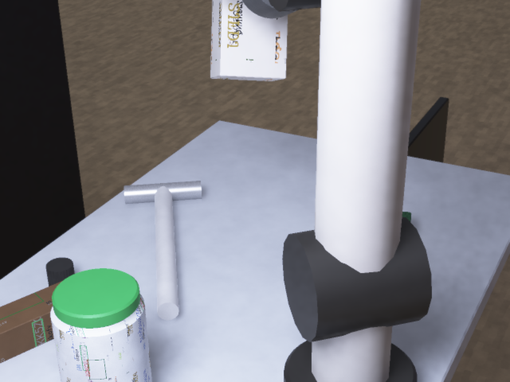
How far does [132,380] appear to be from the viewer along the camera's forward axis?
808 mm

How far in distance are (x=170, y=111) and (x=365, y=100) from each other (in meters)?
3.023

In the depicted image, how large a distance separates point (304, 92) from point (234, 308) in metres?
2.885

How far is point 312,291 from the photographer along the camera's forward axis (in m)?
0.741

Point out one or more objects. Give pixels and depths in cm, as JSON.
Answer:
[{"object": "cap", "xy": [59, 270], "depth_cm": 102.4}]

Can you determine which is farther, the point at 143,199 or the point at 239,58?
the point at 143,199

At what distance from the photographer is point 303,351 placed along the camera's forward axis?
0.870 meters

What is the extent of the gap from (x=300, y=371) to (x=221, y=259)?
11.09 inches

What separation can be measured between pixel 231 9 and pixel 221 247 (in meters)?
0.321

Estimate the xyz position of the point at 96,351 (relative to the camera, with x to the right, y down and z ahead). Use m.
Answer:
(-0.144, 0.146, 0.775)

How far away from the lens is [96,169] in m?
3.155

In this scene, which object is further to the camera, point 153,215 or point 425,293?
point 153,215

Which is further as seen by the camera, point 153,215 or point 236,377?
point 153,215

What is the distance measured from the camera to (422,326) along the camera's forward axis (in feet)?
3.152

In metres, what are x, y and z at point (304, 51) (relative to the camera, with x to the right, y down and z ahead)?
(0.249, -0.711, 4.325)

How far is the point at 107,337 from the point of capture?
2.528ft

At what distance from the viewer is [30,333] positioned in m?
0.928

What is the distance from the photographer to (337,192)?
71.4 centimetres
